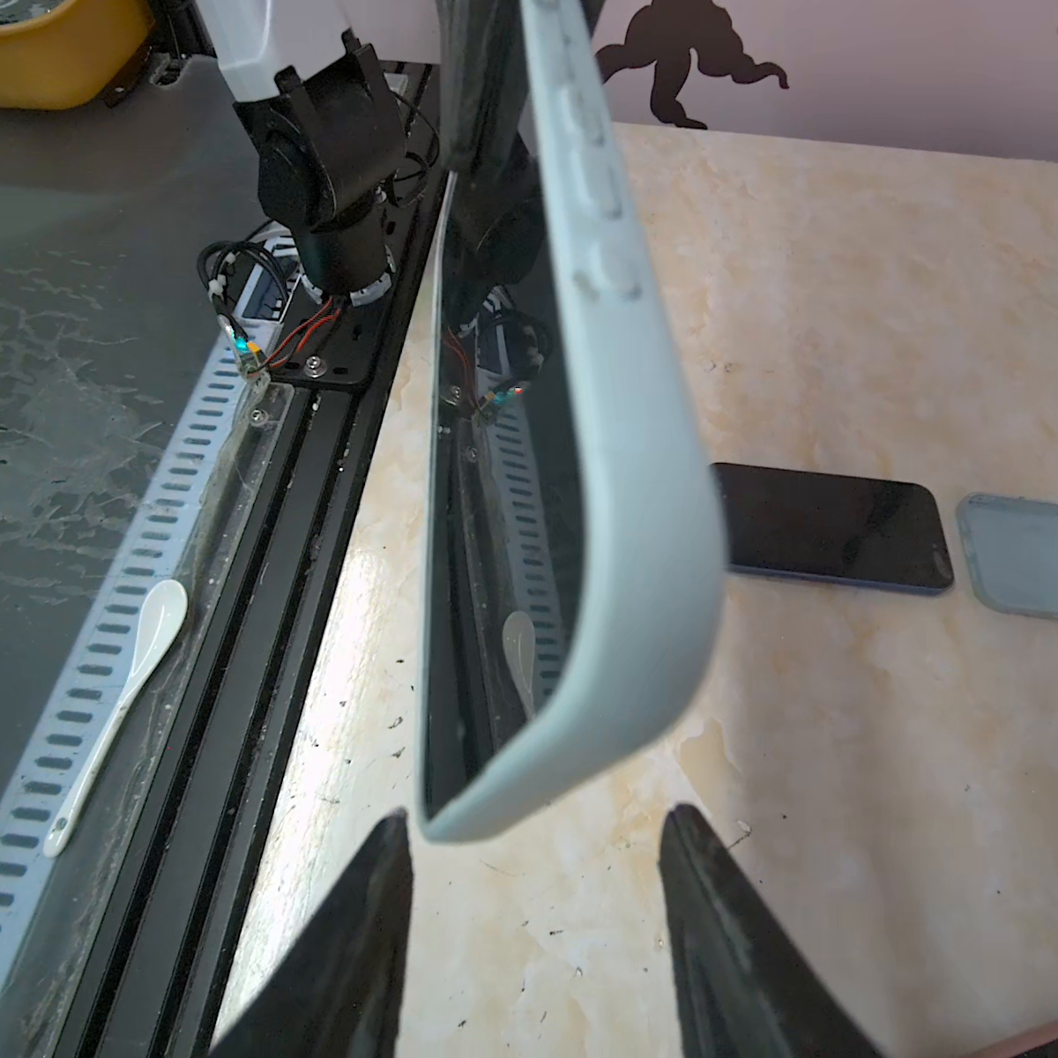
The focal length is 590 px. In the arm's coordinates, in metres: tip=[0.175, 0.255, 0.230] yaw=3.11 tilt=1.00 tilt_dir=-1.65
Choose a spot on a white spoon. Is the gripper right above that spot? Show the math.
White spoon: at (167, 600)
Going straight down, the gripper lands at: (527, 840)
Gap right in the image ~ -0.184 m
Gap up in the image ~ 0.119 m
Image right, in the arm's axes = (cos(yaw), sin(yaw)) = (cos(3.11), sin(3.11)) = (-1.000, 0.032)
Image up, in the arm's axes = (-sin(yaw), cos(yaw)) = (-0.032, -1.000)
Move = gap right * image right + gap up * image up = -0.184 * (-1.000, 0.032) + 0.119 * (-0.032, -1.000) = (0.180, -0.125) m
New position = tip + move = (0.175, 0.255) + (0.180, -0.125) = (0.355, 0.130) m
Length of the move = sqrt(0.180**2 + (-0.125)**2) = 0.219 m
Lined up (within 0.02 m)? 0.219 >= 0.02, so no
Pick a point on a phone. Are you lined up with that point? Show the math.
Phone: at (815, 526)
Going straight down, the gripper lands at: (527, 840)
Gap right in the image ~ 0.193 m
Gap up in the image ~ 0.167 m
Image right, in the arm's axes = (cos(yaw), sin(yaw)) = (cos(3.11), sin(3.11)) = (-1.000, 0.032)
Image up, in the arm's axes = (-sin(yaw), cos(yaw)) = (-0.032, -1.000)
Move = gap right * image right + gap up * image up = 0.193 * (-1.000, 0.032) + 0.167 * (-0.032, -1.000) = (-0.198, -0.161) m
New position = tip + move = (0.175, 0.255) + (-0.198, -0.161) = (-0.023, 0.094) m
Length of the move = sqrt((-0.198)**2 + (-0.161)**2) = 0.255 m
Lined up (within 0.02 m)? 0.255 >= 0.02, so no
